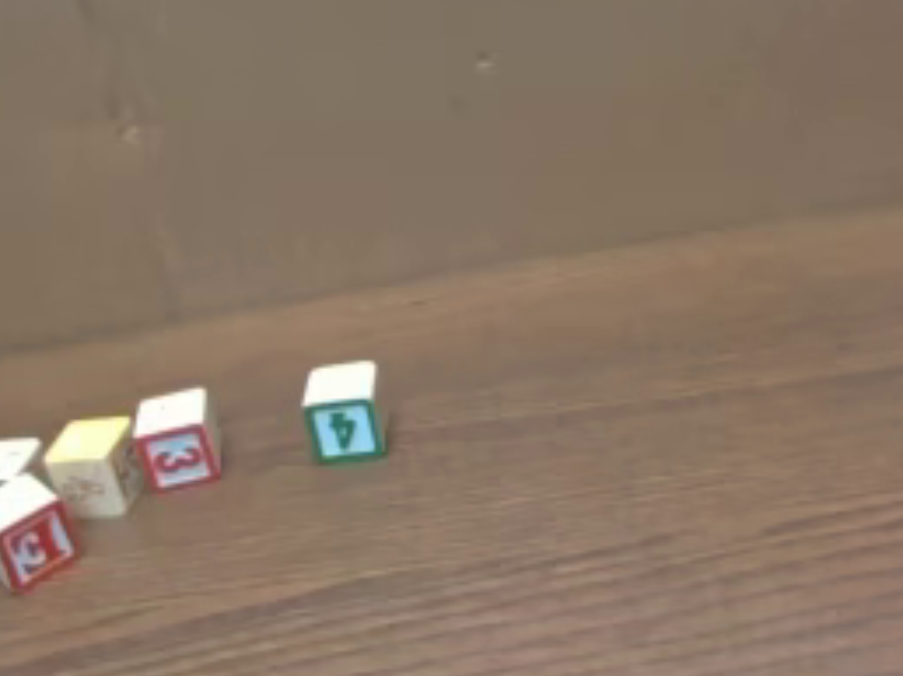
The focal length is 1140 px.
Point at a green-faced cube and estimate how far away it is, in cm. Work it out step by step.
Position in the image: (344, 425)
Edges: (336, 365), (350, 462)
Apparent span = √((350 − 336)² + (462 − 365)²) = 98 px
Real span ≈ 4.1 cm
Distance = focal length × real span / apparent span = 1140 × 4.1 / 98 = 47.7 cm
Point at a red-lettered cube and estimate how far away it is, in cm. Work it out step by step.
Position in the image: (173, 425)
Edges: (168, 398), (187, 483)
Apparent span = √((187 − 168)² + (483 − 398)²) = 87 px
Real span ≈ 3.7 cm
Distance = focal length × real span / apparent span = 1140 × 3.7 / 87 = 48.5 cm
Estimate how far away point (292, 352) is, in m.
0.589
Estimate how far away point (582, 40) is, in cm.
58.1
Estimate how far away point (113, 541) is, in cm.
46.4
